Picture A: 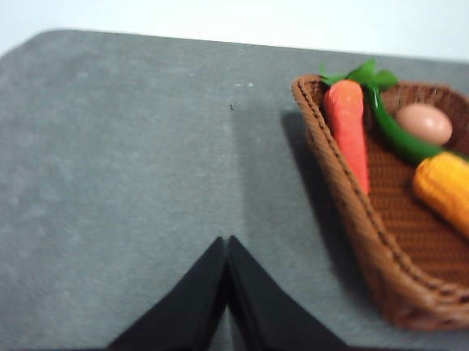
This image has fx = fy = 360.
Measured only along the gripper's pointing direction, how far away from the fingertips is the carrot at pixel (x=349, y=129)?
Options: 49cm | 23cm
23cm
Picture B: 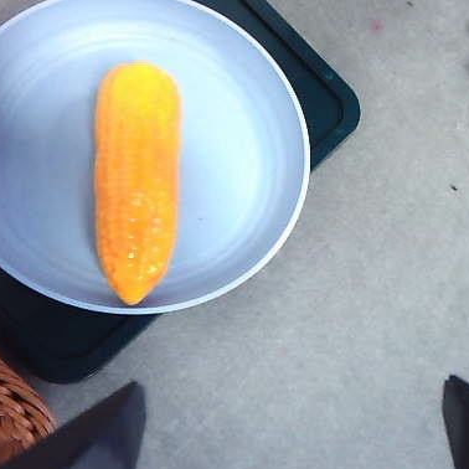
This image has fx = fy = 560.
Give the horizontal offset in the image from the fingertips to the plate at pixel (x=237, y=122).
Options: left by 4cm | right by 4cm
left by 4cm
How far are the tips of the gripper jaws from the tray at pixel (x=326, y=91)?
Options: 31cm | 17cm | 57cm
31cm
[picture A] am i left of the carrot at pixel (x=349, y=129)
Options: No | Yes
Yes
